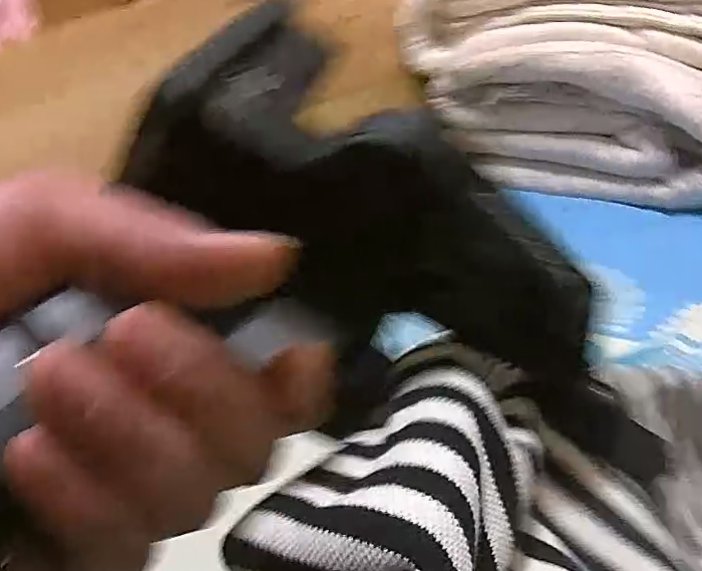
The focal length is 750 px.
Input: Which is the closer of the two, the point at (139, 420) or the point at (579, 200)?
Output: Between the point at (139, 420) and the point at (579, 200), the one more in the foreground is the point at (139, 420).
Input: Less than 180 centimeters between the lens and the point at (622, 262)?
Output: yes
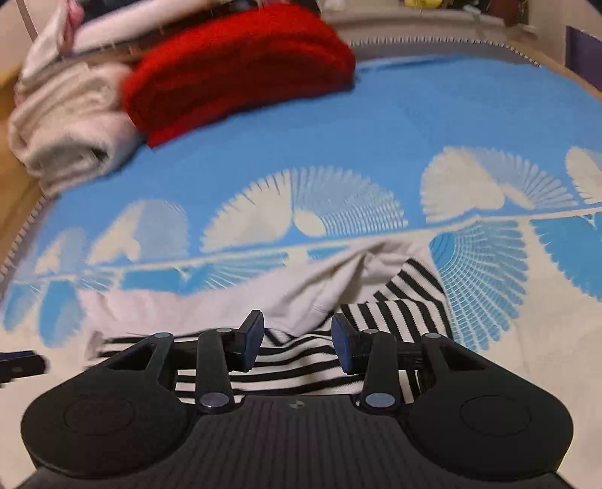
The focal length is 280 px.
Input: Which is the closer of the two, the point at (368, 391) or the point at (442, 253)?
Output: Between the point at (368, 391) and the point at (442, 253), the one more in the foreground is the point at (368, 391).
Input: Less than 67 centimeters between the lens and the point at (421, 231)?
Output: yes
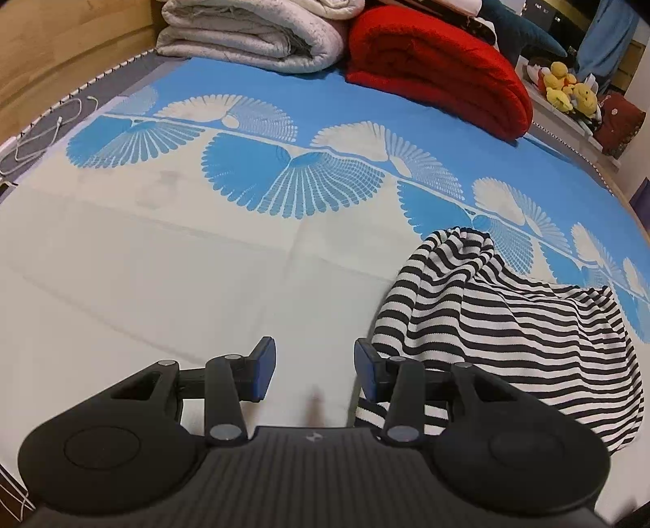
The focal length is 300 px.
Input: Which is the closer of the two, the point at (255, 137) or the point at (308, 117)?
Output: Between the point at (255, 137) and the point at (308, 117), the one more in the foreground is the point at (255, 137).
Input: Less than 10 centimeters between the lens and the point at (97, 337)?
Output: no
